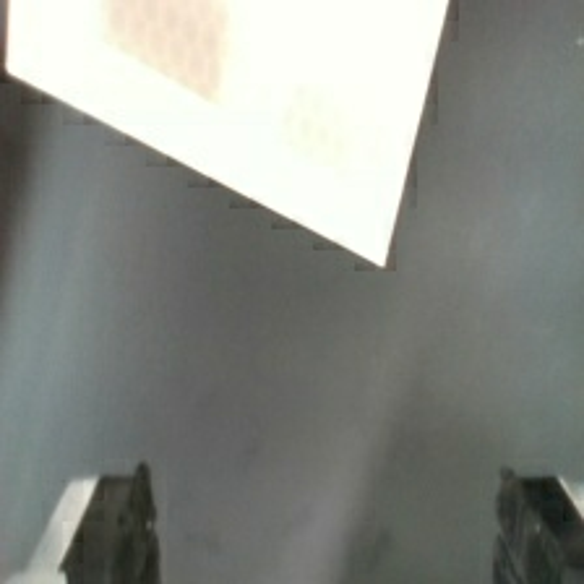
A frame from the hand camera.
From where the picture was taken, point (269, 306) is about 0.17 m away.
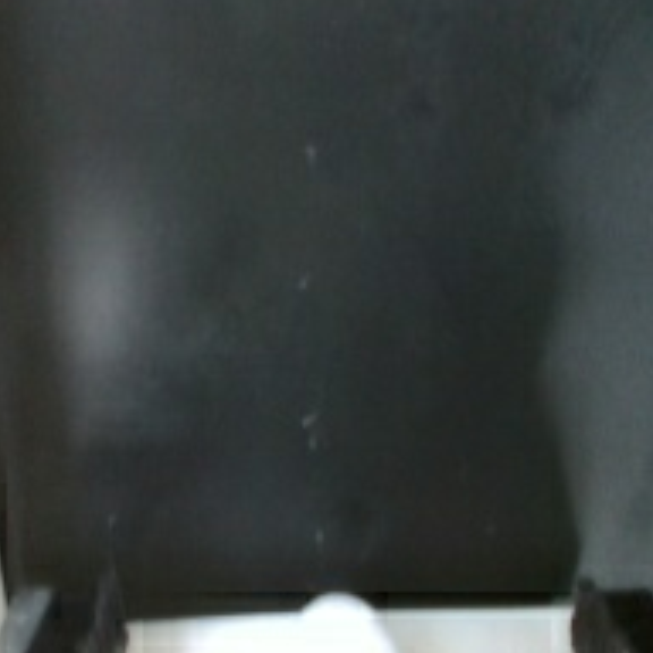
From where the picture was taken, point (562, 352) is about 0.10 m away.
